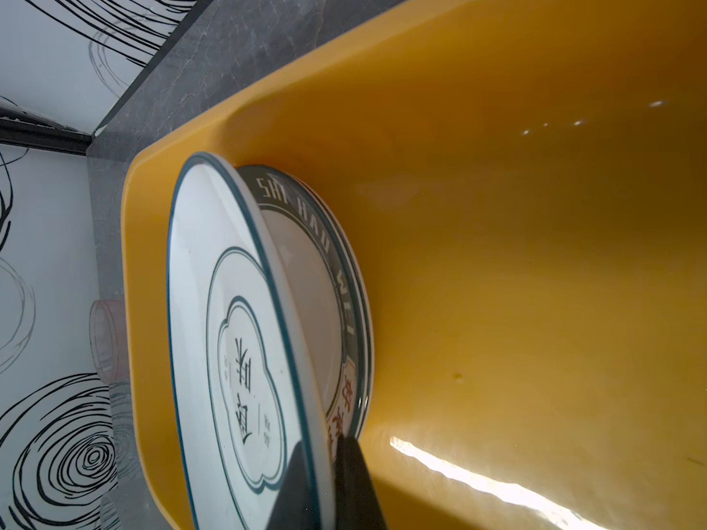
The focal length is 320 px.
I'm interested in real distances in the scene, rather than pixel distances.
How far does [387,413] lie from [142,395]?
0.207 m

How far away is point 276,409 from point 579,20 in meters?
0.144

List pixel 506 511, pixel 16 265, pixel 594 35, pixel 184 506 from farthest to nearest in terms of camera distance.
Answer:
pixel 16 265 → pixel 184 506 → pixel 506 511 → pixel 594 35

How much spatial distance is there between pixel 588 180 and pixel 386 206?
0.085m

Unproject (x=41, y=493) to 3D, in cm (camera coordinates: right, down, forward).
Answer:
(-53.7, 36.9, 49.8)

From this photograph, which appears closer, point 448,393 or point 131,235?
point 448,393

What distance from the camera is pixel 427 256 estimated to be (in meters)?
0.167

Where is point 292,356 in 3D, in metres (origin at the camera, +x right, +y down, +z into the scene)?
(-0.013, 0.018, 0.068)

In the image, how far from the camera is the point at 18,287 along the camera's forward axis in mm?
491

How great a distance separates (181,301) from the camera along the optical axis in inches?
7.93

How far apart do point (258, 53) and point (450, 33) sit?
0.202m

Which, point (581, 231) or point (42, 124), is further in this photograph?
point (42, 124)

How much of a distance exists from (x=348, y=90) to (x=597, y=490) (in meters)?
0.172

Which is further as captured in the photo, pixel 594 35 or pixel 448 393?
pixel 448 393

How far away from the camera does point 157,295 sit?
0.260m

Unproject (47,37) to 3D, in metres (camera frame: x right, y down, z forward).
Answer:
(-0.368, -0.257, 0.358)

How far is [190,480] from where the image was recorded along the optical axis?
20.5 cm

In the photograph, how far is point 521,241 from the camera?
142mm

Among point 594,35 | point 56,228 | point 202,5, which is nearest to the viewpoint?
point 594,35

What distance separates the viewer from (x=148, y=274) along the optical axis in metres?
0.254

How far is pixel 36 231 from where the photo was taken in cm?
51.4

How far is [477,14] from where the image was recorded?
87 mm

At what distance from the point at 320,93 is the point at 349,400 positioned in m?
0.123
